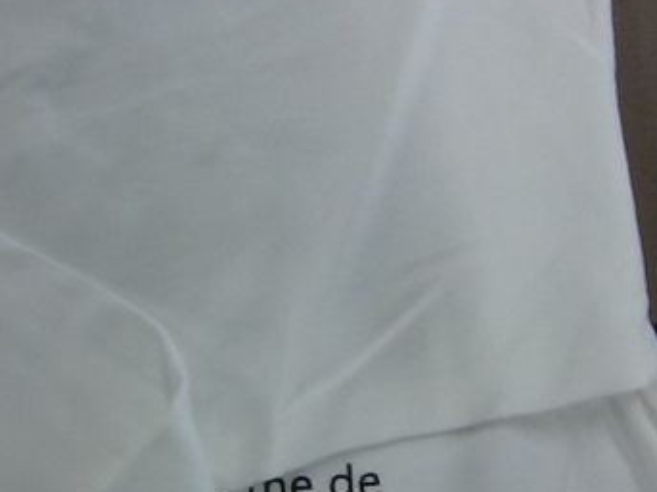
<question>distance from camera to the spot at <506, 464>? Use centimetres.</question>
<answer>I'd estimate 24.1 cm.</answer>
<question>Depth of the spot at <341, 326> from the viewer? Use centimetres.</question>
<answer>About 24.2 cm.</answer>
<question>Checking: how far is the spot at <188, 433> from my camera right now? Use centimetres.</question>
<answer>About 23.8 cm from the camera.</answer>
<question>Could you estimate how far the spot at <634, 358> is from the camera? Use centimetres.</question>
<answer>It's roughly 23.5 cm from the lens.</answer>
